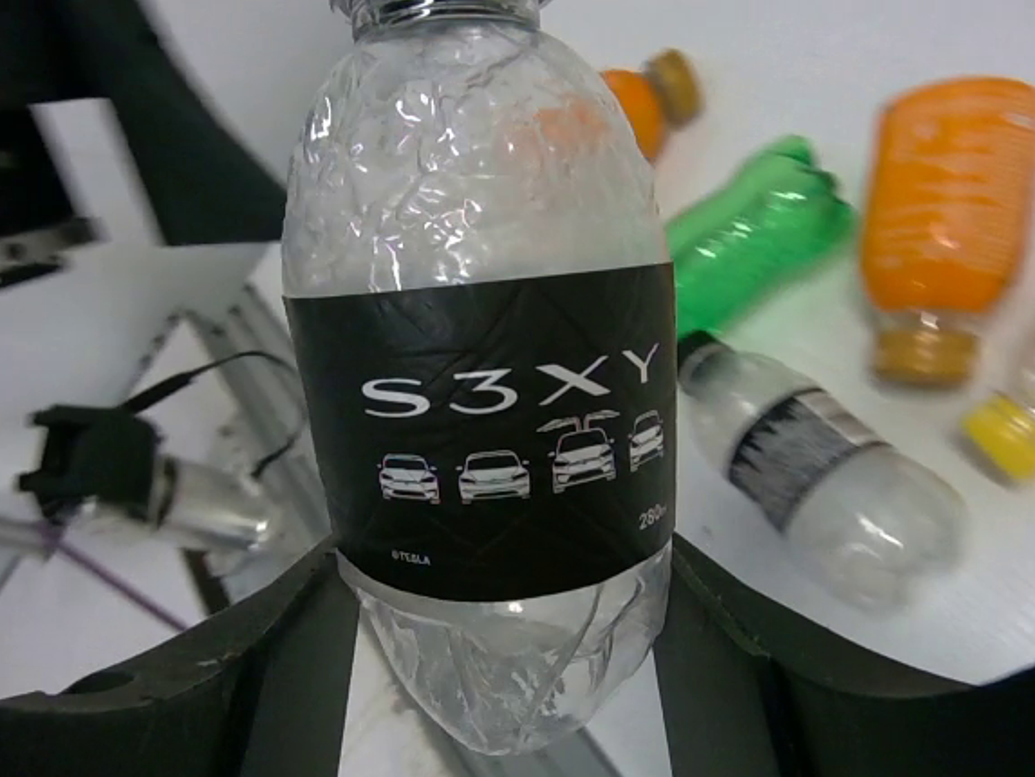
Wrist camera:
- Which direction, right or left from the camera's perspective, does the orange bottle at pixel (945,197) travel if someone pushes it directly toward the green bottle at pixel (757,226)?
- left
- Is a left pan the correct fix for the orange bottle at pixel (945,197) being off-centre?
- no
